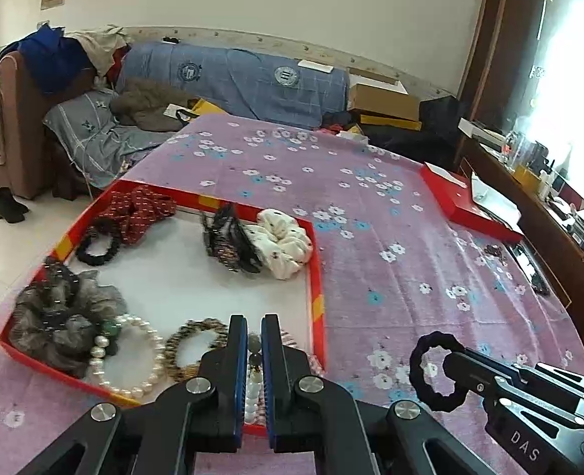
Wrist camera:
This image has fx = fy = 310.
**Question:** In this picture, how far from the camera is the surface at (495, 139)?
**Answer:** 1.125 m

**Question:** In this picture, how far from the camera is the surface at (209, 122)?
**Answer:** 0.678 m

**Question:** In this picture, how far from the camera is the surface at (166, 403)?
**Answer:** 0.067 m

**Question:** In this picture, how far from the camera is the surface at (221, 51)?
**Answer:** 1.592 m

